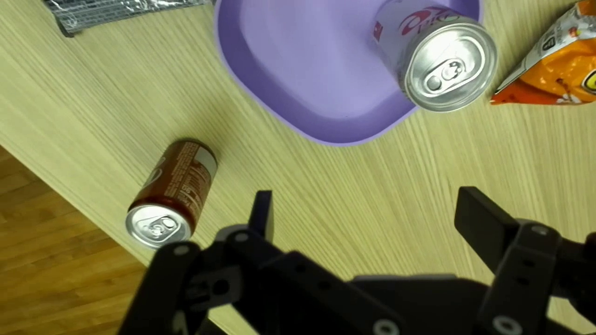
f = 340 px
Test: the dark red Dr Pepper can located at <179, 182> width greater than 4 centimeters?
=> yes
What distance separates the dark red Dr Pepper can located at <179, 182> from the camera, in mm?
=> 296 millimeters
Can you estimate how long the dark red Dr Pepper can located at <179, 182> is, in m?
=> 0.112 meters
